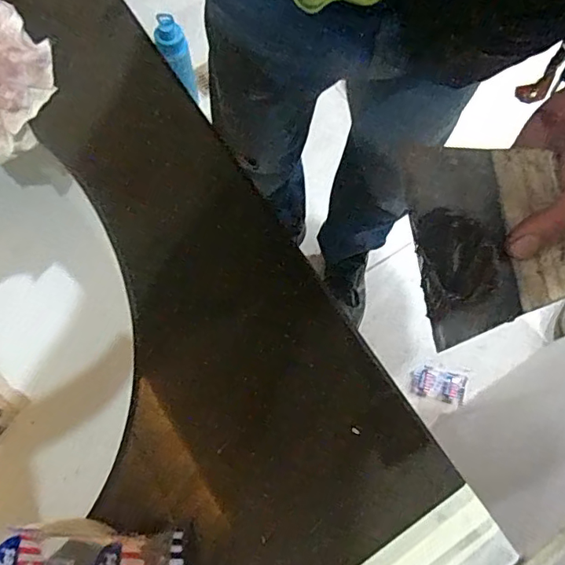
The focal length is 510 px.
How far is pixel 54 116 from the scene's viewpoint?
0.449 meters

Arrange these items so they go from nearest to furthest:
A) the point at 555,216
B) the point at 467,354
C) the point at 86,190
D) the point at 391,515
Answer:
the point at 555,216
the point at 391,515
the point at 86,190
the point at 467,354

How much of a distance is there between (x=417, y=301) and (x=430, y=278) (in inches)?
41.01

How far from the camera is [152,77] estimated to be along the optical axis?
18.23 inches

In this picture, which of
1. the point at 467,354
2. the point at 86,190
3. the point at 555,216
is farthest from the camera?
the point at 467,354

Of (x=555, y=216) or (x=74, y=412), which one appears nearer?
(x=555, y=216)

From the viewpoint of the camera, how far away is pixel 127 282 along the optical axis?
1.324ft

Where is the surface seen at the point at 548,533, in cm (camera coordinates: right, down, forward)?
(18.4, 17.3, 35.3)

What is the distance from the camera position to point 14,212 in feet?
1.854

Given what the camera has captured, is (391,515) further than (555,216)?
Yes

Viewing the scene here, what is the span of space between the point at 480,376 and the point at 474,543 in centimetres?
92.1

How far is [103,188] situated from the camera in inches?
17.19

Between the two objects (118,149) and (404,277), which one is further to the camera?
(404,277)

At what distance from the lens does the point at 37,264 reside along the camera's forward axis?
1.872 ft

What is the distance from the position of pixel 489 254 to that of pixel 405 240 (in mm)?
1036

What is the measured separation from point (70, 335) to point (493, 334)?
3.310ft

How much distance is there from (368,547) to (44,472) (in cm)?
32.5

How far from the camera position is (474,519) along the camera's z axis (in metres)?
0.347

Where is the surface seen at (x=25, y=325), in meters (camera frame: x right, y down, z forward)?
(-0.278, 0.046, 0.557)

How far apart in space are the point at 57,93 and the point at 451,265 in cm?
37.5

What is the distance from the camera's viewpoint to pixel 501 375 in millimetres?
1185

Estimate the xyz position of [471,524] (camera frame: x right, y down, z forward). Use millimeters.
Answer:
(128, 163, 346)

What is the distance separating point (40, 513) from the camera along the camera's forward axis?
47.7 cm
